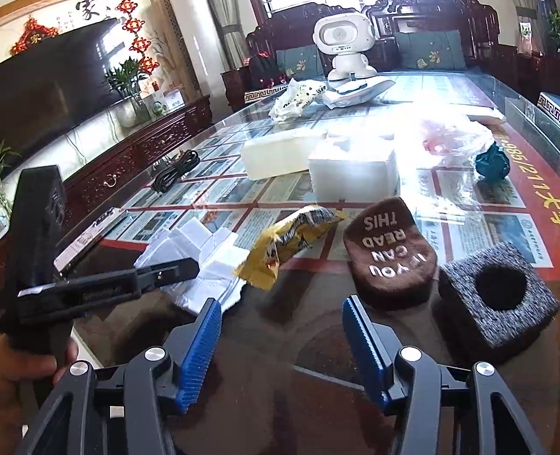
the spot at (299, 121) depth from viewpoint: 58 cm
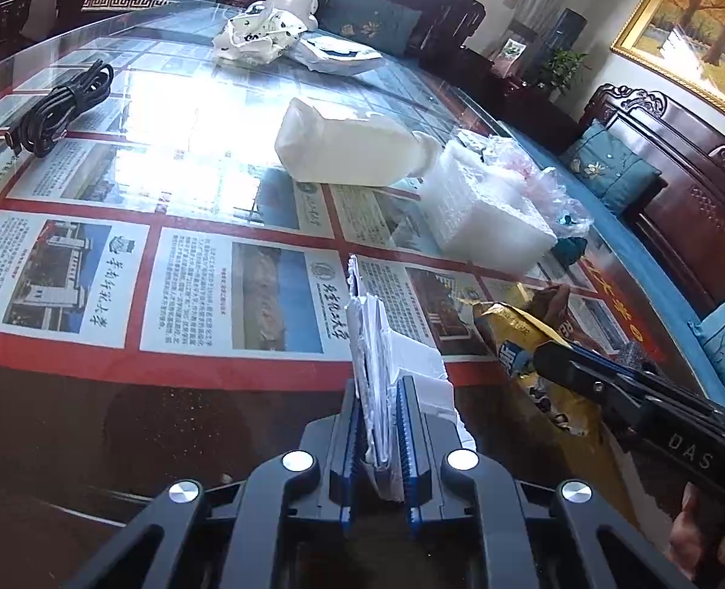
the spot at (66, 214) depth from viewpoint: 14 cm
